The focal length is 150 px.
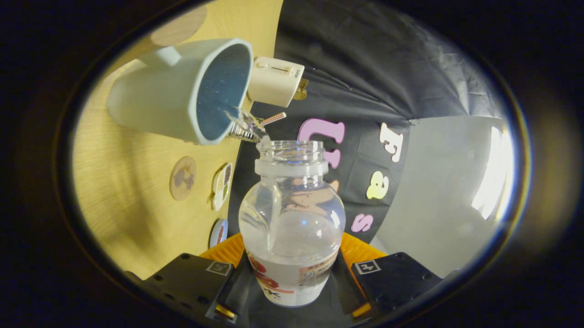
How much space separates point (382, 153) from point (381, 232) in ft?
3.568

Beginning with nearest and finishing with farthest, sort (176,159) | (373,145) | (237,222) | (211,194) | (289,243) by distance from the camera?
(289,243), (176,159), (211,194), (237,222), (373,145)

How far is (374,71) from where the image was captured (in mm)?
625

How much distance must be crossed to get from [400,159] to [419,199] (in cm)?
52.1

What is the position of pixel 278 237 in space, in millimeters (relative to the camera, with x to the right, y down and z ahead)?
(-9, 41, 72)

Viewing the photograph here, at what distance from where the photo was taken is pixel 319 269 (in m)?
0.072

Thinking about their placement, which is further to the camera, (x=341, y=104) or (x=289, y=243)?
(x=341, y=104)

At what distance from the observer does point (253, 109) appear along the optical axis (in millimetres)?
760

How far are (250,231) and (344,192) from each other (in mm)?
986

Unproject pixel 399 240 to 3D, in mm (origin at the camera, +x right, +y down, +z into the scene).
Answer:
(1154, 898, 1164)

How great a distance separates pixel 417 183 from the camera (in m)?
1.102

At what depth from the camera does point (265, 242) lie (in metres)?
0.073

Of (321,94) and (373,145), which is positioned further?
(373,145)

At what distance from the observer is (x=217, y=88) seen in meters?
0.087

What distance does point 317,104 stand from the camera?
0.846 meters

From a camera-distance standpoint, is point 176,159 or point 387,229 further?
point 387,229

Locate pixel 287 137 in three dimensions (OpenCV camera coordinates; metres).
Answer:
(-0.046, -0.210, 0.829)

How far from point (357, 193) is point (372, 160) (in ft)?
1.000

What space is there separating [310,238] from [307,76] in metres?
1.048

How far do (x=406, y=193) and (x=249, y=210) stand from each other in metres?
1.612

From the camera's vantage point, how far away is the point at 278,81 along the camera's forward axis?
1.113ft

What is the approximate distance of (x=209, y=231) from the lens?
338mm

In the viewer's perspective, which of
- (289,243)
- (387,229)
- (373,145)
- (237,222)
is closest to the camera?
(289,243)
